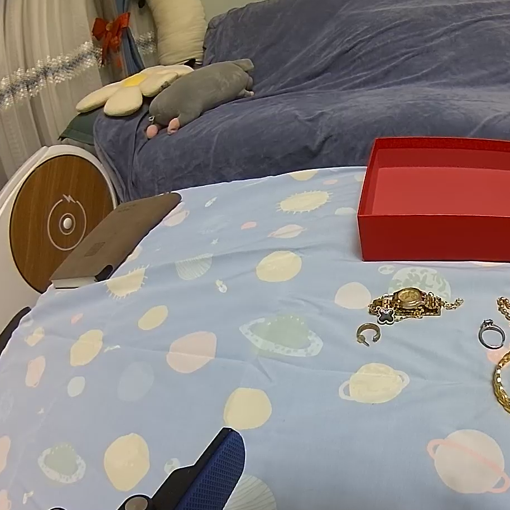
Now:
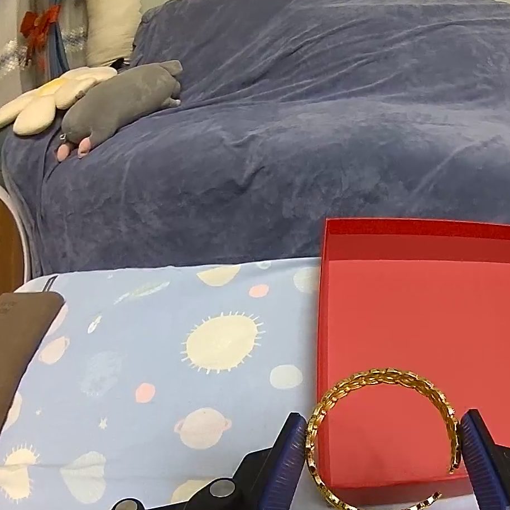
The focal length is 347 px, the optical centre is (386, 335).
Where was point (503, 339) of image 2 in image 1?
[495, 201]
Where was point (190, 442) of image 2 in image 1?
[280, 238]
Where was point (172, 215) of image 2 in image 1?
[254, 176]
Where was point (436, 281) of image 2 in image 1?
[451, 175]
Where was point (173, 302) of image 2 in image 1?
[271, 188]
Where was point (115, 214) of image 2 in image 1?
[203, 177]
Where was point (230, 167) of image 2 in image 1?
[304, 136]
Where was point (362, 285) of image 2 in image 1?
[400, 177]
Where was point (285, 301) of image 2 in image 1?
[348, 184]
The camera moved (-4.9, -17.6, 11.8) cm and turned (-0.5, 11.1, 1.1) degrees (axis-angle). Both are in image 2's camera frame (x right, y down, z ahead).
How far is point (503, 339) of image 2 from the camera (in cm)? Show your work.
Same point in image 1: (495, 201)
Lens distortion: too large to triangulate
Estimated depth ≈ 29.3 cm
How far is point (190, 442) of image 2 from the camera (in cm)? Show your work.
Same point in image 1: (280, 238)
Lens distortion: too large to triangulate
Estimated depth ≈ 20.2 cm
